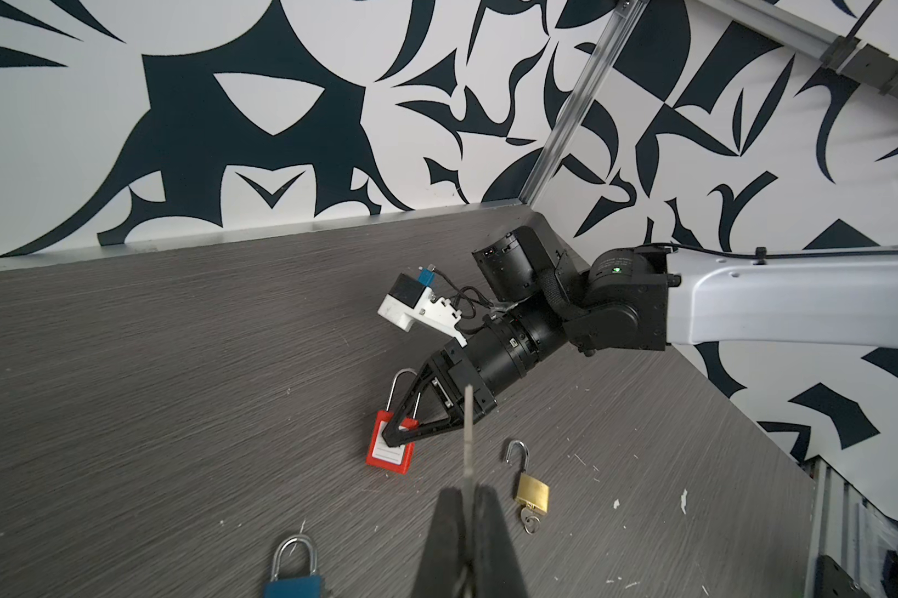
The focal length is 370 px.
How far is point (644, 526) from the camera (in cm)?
42.4
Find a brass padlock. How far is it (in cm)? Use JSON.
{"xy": [533, 491], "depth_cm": 38.7}
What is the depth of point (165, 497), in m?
0.28
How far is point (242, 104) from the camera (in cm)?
41.4
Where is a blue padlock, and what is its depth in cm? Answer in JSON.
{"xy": [292, 596], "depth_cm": 26.0}
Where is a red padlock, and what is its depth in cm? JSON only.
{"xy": [387, 457], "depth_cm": 33.9}
